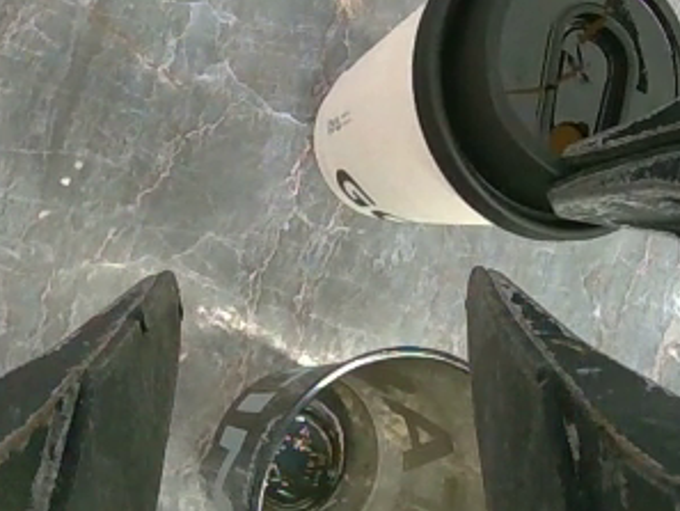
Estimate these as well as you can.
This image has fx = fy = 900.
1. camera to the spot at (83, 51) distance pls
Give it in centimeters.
31 cm.
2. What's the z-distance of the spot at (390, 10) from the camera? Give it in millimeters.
362 mm.
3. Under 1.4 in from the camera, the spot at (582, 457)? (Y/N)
N.
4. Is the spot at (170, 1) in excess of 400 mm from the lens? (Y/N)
N.
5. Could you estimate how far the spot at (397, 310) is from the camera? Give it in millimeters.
357 mm.
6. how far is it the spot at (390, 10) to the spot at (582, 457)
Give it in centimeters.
30 cm.
